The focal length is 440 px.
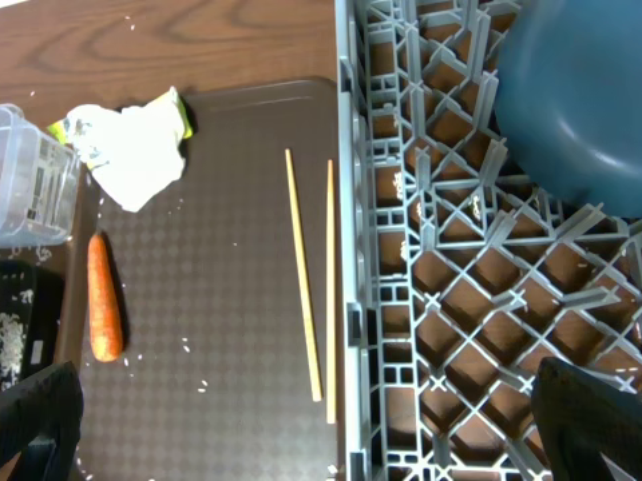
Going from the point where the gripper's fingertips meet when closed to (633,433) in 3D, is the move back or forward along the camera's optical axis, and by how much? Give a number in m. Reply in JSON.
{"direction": "back", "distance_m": 0.027}

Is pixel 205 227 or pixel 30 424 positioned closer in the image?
pixel 30 424

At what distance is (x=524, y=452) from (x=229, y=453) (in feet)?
0.80

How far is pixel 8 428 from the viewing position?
0.07m

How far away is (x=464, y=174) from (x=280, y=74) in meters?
0.22

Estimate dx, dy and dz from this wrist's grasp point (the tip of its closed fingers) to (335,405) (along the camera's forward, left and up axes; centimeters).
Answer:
(27.8, -1.4, -10.7)

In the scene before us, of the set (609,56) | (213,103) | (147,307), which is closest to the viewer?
(609,56)

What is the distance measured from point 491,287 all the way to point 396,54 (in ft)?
0.77

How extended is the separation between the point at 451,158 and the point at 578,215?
117mm

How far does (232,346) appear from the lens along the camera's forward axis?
408mm

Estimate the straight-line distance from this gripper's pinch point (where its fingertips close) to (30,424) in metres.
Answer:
0.05

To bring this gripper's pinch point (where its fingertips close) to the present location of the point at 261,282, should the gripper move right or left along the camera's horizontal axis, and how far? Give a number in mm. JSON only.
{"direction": "left", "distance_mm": 55}

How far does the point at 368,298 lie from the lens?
0.33 m

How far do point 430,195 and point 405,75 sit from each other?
4.66 inches

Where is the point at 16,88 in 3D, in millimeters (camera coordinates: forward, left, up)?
(556, 400, 200)

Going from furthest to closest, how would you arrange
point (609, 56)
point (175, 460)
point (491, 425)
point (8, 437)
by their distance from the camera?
1. point (175, 460)
2. point (491, 425)
3. point (609, 56)
4. point (8, 437)

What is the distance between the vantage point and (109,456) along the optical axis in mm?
414

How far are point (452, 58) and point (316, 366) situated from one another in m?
0.31

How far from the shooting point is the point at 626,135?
28.0cm

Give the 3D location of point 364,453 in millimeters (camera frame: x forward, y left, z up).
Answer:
(281, -28, -138)

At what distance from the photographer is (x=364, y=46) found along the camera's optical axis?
425 mm

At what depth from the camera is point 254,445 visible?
384mm

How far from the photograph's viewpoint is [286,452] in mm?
376

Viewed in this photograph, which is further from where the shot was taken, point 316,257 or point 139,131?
point 139,131

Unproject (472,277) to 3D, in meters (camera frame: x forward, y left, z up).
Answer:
(0.365, -0.126, -0.031)

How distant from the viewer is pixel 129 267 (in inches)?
17.81

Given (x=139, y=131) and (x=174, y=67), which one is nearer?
(x=139, y=131)
